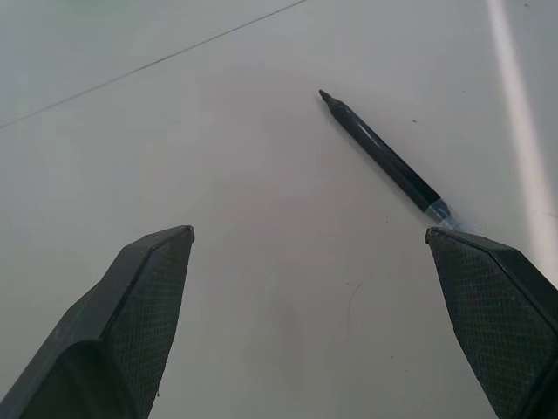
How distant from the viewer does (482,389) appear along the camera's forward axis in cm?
7.6

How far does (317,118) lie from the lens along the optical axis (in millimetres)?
218

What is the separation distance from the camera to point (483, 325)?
7.4 centimetres

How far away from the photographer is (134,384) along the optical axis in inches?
2.49

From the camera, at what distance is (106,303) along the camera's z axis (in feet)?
0.20

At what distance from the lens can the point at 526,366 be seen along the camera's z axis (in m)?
0.06

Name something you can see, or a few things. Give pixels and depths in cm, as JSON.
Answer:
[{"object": "marker", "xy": [384, 157], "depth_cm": 19.0}]

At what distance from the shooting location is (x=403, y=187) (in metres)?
0.18

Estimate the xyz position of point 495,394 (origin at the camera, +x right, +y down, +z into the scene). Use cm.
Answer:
(4.5, 3.8, 7.0)

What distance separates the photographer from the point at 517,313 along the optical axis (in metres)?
0.06

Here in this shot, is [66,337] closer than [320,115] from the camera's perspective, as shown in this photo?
Yes

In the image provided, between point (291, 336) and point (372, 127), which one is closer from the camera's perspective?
point (291, 336)

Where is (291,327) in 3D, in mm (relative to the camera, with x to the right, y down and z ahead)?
(5, 42, 124)

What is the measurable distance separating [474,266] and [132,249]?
77mm

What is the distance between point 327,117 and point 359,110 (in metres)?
0.02

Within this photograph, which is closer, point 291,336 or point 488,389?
point 488,389
